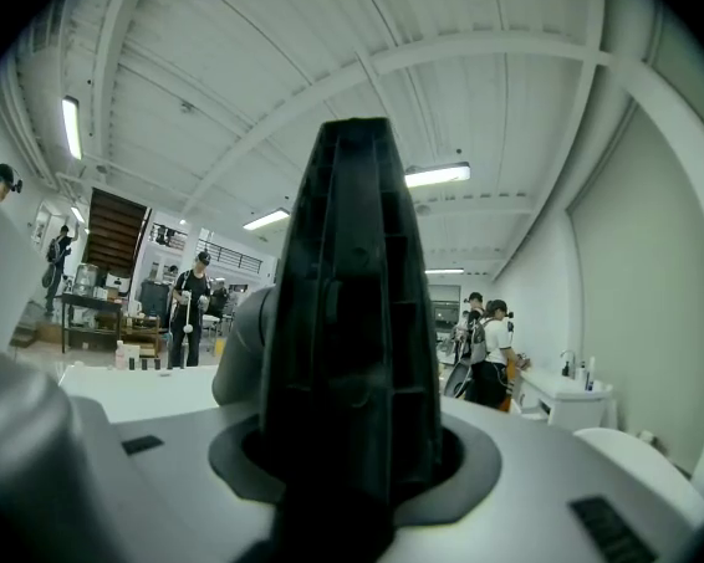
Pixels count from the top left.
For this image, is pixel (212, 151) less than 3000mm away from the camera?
yes
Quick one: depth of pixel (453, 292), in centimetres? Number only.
450.2
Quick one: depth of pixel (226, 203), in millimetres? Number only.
2961
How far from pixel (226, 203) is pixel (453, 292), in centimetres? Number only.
541.2
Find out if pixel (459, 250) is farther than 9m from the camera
no
